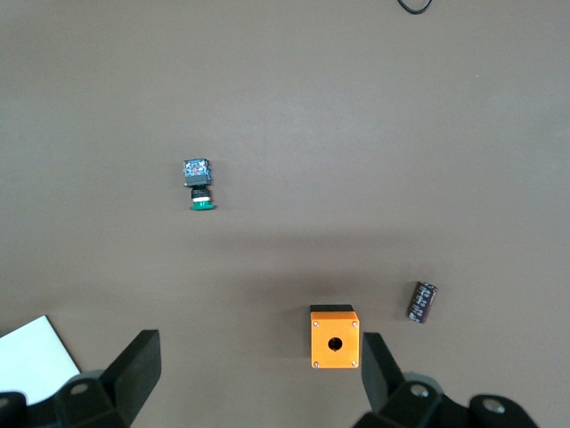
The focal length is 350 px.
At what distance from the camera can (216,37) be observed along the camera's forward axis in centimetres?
53.2

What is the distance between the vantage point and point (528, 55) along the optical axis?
52.6cm

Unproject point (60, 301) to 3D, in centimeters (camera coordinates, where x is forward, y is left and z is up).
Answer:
(58.7, 39.0, -14.8)

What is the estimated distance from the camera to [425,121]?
541mm

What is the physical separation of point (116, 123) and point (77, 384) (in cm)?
52.6

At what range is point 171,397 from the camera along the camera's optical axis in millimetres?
602

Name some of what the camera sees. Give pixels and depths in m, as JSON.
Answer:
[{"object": "small dark cylinder", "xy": [422, 300], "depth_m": 0.550}, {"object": "orange box", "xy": [334, 337], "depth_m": 0.531}, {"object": "green-capped button", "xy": [199, 185], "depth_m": 0.538}]

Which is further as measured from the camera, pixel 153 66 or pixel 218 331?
pixel 218 331

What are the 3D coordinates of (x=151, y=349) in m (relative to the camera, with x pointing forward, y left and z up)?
(0.142, 0.056, -0.056)

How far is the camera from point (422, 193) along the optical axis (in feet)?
1.815

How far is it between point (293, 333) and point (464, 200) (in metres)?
0.357

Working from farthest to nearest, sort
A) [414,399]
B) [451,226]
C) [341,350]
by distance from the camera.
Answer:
[451,226] → [341,350] → [414,399]

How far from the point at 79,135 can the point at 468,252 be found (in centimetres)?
66.1

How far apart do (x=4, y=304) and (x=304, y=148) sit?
57.8 cm

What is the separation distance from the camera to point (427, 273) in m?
0.568

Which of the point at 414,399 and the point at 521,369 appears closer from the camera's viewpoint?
the point at 414,399

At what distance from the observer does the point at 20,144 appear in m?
0.557

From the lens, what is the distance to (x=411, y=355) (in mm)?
585
